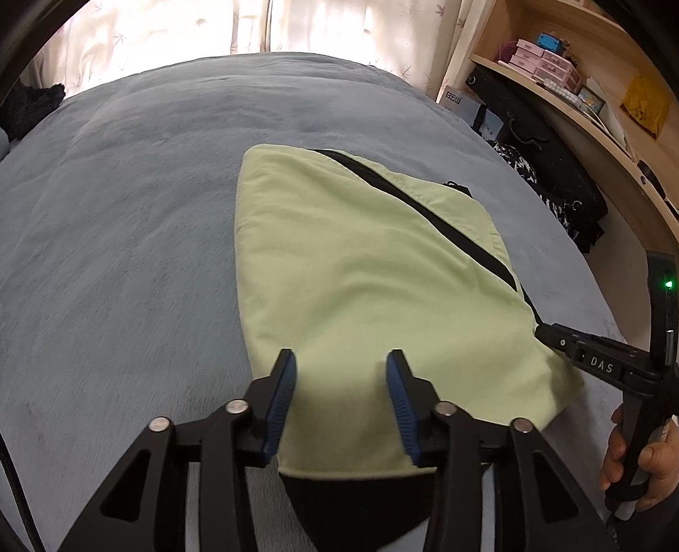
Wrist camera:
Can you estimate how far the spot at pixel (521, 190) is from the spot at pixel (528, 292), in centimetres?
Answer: Estimated: 31.5 cm.
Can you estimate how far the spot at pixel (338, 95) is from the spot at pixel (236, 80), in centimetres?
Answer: Estimated: 23.6 cm.
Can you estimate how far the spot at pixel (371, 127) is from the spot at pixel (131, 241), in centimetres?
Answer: Estimated: 39.2 cm.
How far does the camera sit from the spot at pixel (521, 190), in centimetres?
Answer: Roughly 44.2 cm from the viewpoint.
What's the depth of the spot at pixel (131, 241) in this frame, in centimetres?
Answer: That's 17.2 cm.
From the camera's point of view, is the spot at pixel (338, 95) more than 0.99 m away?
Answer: no
